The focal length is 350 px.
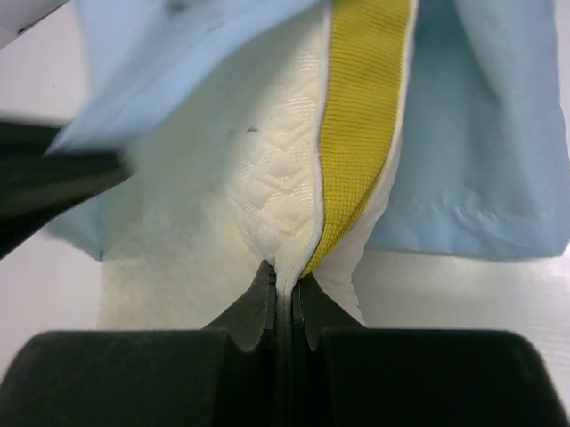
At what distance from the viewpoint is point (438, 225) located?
0.251 meters

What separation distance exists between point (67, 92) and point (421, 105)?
0.564 meters

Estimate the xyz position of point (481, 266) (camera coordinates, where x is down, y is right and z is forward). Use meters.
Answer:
(0.035, 0.134, 0.242)

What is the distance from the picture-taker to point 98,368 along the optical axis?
32 millimetres

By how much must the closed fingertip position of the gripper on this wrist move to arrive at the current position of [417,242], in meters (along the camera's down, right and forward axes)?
(-0.003, 0.097, 0.112)

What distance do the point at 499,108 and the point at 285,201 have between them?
178 mm

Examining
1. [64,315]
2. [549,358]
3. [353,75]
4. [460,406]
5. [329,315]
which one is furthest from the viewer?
[64,315]

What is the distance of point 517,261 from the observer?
9.14 inches

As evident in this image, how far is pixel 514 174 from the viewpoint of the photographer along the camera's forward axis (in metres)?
0.221

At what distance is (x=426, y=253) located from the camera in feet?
0.854

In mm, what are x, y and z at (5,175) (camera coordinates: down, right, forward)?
(-9, -65, 79)

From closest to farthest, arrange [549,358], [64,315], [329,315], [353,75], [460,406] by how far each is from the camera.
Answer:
1. [460,406]
2. [329,315]
3. [353,75]
4. [549,358]
5. [64,315]

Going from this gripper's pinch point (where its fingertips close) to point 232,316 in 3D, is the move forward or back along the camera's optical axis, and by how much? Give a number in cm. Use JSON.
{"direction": "back", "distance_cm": 6.1}

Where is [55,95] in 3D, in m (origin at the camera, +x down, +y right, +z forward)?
(-0.202, -0.392, 0.580)

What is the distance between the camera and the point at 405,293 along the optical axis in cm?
26.4

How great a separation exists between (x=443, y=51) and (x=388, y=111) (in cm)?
15.1

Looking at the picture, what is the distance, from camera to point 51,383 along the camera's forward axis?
31mm

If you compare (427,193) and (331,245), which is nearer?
(331,245)

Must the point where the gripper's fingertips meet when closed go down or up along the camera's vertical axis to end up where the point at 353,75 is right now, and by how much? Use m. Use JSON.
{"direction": "up", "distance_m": 0.076}

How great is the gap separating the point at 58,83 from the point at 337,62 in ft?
2.067

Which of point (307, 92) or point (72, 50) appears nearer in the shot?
point (307, 92)

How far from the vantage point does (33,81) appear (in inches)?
24.80

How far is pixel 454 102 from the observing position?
9.67 inches

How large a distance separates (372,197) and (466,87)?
0.536 feet

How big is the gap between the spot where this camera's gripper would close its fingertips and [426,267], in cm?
15.3

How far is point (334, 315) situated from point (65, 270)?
0.524 meters

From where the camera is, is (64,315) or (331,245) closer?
(331,245)
